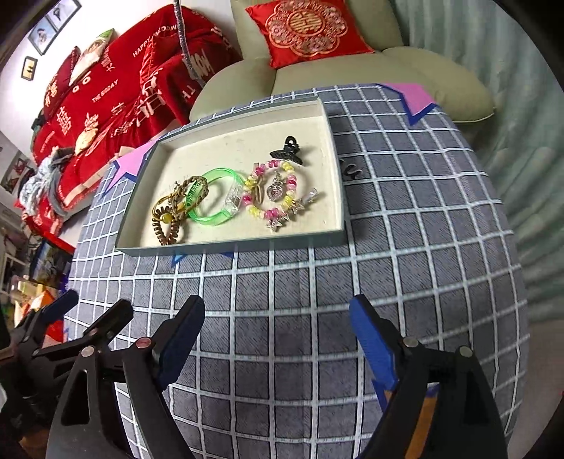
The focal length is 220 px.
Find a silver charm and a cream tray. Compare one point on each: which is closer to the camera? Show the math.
Silver charm: at (275, 191), depth ≈ 23.6 cm
Cream tray: at (241, 139), depth ≈ 29.6 cm
Depths: 23.6 < 29.6
Closer to the camera: silver charm
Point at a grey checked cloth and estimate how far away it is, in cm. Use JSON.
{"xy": [275, 378], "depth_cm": 16.7}
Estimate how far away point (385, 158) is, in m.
0.23
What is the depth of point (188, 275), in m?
0.23
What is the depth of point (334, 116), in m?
0.27
